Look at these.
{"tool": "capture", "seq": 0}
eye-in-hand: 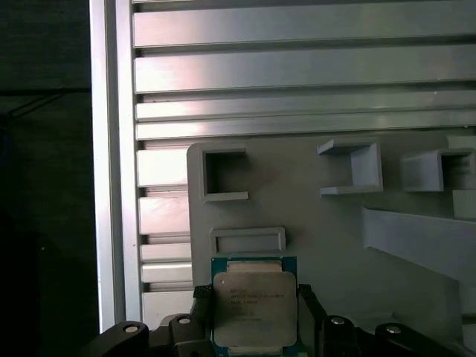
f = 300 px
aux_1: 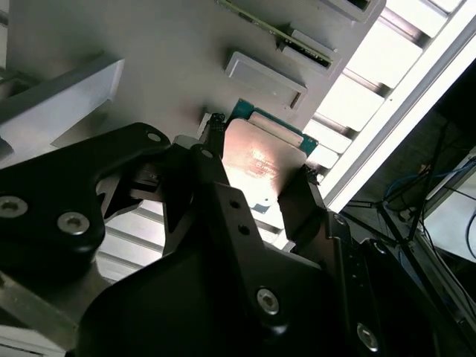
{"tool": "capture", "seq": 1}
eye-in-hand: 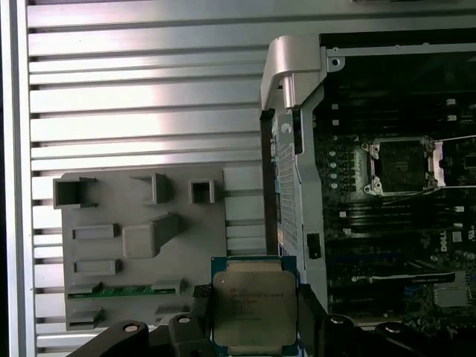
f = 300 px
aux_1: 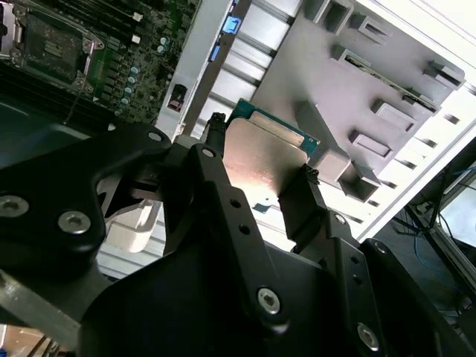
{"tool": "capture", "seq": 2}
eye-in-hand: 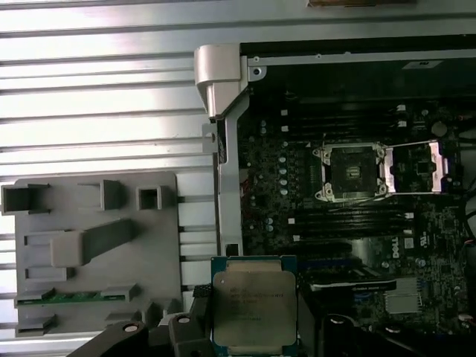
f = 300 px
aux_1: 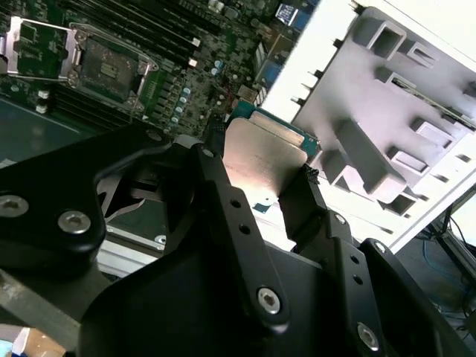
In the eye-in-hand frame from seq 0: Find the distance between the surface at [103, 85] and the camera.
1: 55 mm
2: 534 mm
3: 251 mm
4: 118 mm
3
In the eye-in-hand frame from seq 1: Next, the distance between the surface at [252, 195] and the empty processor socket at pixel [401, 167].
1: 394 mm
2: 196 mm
2
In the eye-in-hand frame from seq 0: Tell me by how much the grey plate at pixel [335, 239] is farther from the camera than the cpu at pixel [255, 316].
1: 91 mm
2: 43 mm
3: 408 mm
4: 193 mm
1
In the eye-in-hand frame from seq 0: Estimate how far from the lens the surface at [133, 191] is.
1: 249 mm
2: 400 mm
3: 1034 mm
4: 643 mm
1
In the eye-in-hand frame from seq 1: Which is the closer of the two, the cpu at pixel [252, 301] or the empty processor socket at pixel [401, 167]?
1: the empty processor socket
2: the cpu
2
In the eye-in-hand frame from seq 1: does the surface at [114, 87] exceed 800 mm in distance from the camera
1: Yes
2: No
2
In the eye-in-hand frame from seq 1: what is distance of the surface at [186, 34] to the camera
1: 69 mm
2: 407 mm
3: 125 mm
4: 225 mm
2
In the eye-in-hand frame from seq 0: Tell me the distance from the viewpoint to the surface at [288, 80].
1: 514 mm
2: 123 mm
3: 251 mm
3
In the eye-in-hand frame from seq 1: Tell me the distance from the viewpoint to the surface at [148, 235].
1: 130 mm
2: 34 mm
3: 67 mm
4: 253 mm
4
